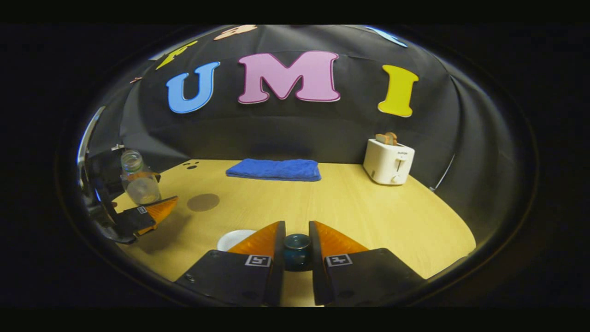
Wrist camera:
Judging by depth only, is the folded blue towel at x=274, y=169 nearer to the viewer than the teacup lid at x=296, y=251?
no
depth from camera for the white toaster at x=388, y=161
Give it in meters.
Somewhere near 0.374 m.
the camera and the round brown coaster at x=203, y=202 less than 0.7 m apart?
yes
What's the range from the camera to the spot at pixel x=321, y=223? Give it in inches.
About 5.5 in from the camera.
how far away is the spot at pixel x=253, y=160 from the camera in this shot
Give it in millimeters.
Roughly 621 mm from the viewpoint.
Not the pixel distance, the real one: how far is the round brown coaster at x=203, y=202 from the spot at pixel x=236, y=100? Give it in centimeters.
Roughly 43.8 cm.
